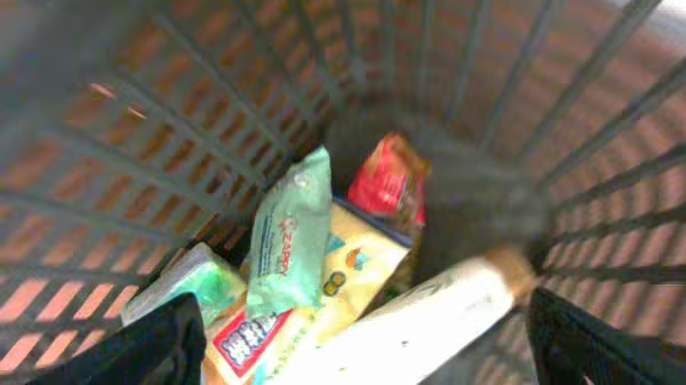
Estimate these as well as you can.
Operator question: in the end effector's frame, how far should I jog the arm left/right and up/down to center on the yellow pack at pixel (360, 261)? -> left: 0.5 centimetres and down: 11.5 centimetres
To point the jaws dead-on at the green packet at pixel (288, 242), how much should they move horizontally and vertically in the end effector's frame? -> left: 5.9 centimetres and down: 9.4 centimetres
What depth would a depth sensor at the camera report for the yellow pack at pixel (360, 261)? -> about 29.5 centimetres
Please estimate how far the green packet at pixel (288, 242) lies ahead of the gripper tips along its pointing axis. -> about 16.1 centimetres
